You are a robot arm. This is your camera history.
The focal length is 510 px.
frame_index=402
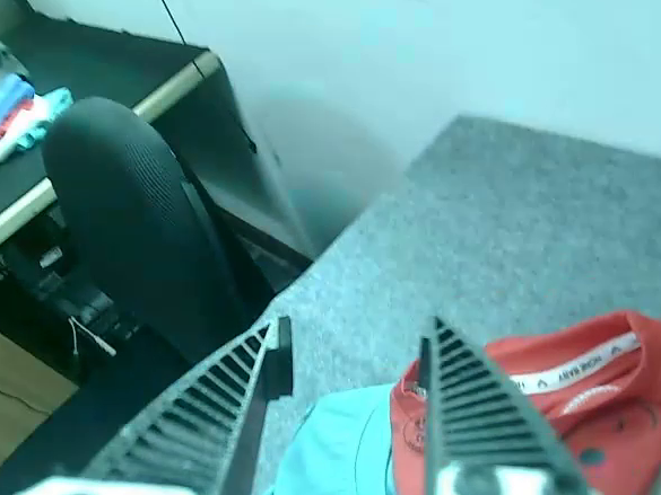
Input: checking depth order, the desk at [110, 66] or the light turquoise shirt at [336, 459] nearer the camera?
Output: The light turquoise shirt
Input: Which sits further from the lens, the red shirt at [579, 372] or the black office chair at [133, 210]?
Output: The black office chair
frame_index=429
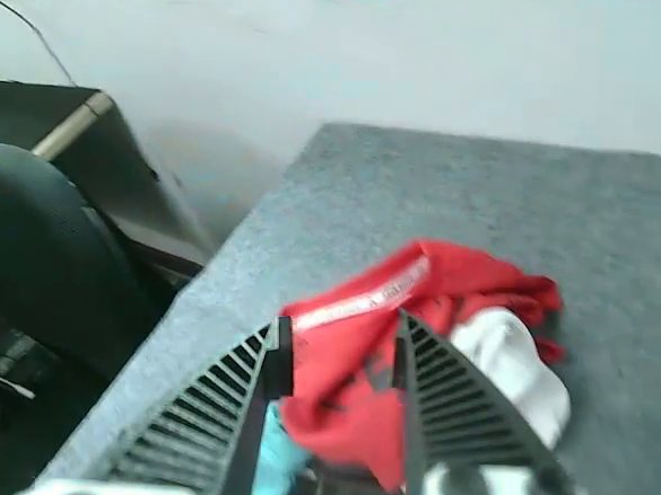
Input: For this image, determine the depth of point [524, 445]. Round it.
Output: ~8 centimeters
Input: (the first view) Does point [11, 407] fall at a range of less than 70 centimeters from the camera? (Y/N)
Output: N
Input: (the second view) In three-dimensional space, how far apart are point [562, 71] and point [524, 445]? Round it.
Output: ~48 centimeters
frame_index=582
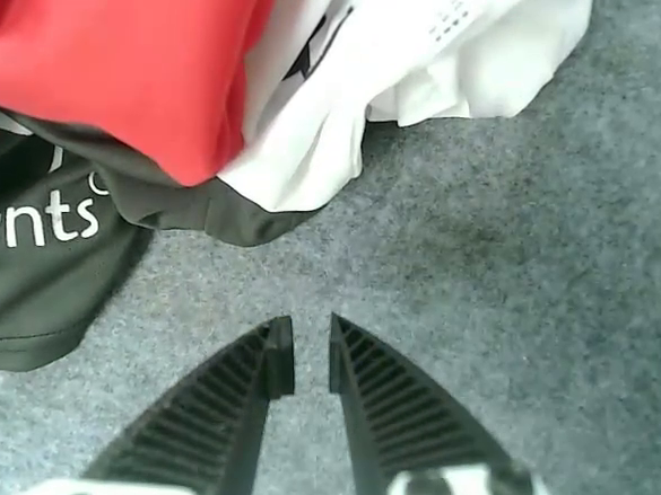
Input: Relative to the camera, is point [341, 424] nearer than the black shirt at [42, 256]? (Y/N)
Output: N
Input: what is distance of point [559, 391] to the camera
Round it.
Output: ~21 centimeters
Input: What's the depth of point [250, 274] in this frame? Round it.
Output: ~21 centimeters
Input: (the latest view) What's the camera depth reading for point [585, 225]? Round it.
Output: ~20 centimeters
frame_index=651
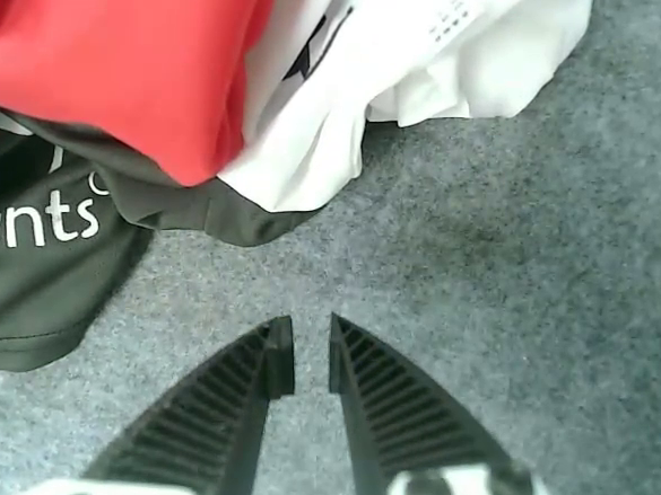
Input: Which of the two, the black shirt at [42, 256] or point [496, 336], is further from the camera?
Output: Point [496, 336]
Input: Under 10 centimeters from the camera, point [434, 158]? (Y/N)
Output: N
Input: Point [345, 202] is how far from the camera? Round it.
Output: ~20 centimeters
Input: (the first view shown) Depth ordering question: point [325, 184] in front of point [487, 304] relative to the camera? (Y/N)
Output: N
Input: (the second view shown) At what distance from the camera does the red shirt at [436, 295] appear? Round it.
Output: ~34 centimeters
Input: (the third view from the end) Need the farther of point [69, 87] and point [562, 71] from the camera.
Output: Point [69, 87]
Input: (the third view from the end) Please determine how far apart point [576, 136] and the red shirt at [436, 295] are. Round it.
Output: ~30 centimeters
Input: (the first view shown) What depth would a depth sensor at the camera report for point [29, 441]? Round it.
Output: ~85 centimeters
